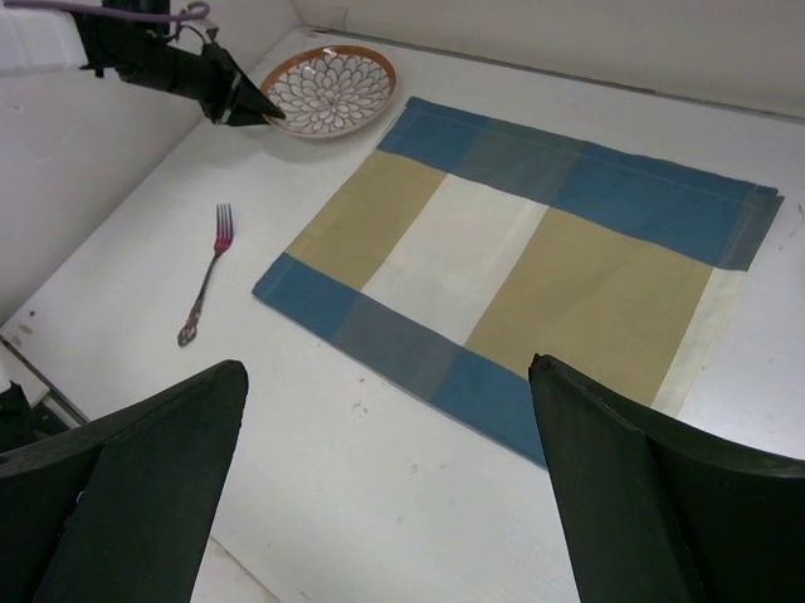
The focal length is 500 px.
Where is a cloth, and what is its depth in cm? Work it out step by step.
Location: (484, 244)
Opposite edges: (352, 176), (706, 350)
Apparent size = sqrt((706 - 352)**2 + (350 - 176)**2) = 394 px
Actual size ~ 45.9 cm
Depth = focal length * actual size / apparent size = 500 * 45.9 / 394 = 58.2 cm
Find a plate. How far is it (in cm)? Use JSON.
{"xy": [331, 91], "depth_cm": 76.7}
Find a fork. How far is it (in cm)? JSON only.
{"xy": [224, 229], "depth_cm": 68.1}
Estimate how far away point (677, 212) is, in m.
0.523
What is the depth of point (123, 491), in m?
0.085
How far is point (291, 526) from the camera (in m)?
0.467
